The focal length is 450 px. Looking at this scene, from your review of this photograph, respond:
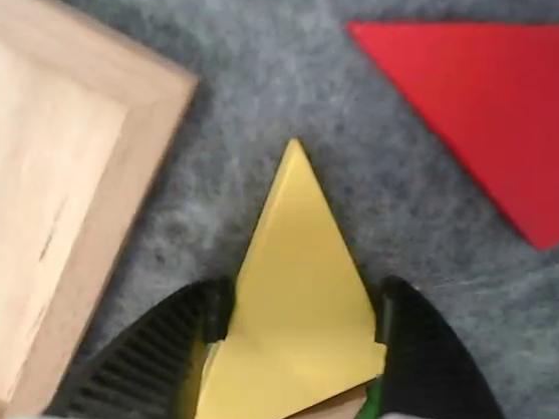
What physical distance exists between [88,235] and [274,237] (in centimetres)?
4.1

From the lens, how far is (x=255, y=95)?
0.320 ft

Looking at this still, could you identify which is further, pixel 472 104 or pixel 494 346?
pixel 494 346

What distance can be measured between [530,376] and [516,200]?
0.195 ft

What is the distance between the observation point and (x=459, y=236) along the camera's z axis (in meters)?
0.113

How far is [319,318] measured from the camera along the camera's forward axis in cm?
11.3

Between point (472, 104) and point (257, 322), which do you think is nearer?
point (472, 104)

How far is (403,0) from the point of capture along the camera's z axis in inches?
3.58

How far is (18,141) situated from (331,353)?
0.090 meters

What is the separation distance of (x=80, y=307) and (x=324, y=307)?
5.9 centimetres

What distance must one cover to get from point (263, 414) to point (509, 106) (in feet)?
0.318

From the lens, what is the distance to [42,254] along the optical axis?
11.0 cm

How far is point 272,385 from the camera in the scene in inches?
4.77

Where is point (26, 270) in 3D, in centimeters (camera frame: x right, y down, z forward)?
(-6.3, 1.5, 11.2)

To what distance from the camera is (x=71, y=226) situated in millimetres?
107

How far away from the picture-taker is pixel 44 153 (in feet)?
0.328

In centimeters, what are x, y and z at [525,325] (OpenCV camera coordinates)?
(6.4, 3.0, 12.3)

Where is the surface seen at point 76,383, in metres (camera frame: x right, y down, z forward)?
(-0.037, 0.032, 0.082)

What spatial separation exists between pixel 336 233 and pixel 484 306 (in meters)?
0.048

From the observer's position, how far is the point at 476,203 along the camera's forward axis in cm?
10.9
